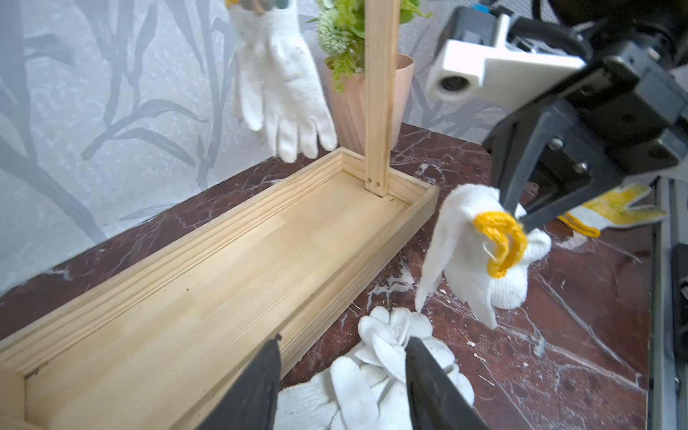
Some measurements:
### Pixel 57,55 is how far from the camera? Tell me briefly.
Depth: 35.0 cm.

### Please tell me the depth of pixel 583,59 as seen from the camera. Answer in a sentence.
Pixel 583,59 sits about 14.8 cm away.

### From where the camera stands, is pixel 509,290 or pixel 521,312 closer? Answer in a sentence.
Pixel 509,290 is nearer.

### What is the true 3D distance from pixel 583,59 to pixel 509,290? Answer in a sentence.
The distance is about 14.2 cm.

